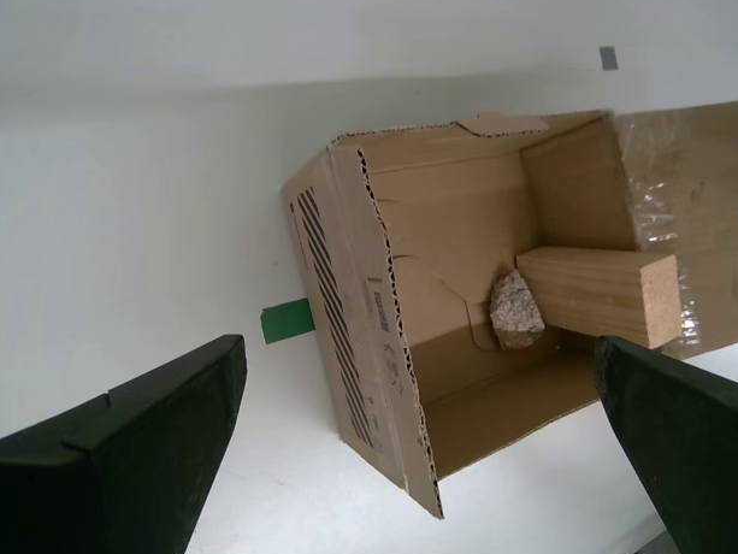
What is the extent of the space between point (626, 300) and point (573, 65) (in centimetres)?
28.0

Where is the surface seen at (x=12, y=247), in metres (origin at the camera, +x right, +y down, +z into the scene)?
(-0.213, -0.018, 0.283)

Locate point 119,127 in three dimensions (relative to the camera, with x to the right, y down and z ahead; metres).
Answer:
(-0.163, -0.098, 0.309)

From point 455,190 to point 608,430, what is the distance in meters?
0.292

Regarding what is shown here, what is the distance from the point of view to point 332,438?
1.170ft

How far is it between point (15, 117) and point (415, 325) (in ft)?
0.994

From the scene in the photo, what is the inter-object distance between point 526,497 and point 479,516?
52 mm

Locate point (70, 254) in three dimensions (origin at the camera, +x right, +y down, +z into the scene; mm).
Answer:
(-186, -14, 295)

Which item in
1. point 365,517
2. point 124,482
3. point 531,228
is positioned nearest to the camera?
point 124,482

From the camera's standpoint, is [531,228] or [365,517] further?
[531,228]

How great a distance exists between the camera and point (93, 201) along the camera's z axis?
0.301 meters

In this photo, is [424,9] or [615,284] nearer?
[615,284]

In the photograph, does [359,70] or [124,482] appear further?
[359,70]

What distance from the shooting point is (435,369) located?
391mm

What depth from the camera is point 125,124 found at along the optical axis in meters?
0.310

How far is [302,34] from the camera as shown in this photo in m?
0.363

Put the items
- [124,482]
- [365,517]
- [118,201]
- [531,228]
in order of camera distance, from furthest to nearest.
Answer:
[531,228] → [365,517] → [118,201] → [124,482]

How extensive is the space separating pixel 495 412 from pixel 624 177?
0.197 m

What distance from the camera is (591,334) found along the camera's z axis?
36.2 cm

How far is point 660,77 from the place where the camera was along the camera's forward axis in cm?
52.9

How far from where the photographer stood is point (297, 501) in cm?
34.6

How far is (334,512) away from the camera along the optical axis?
356mm

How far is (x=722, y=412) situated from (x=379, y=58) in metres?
0.379
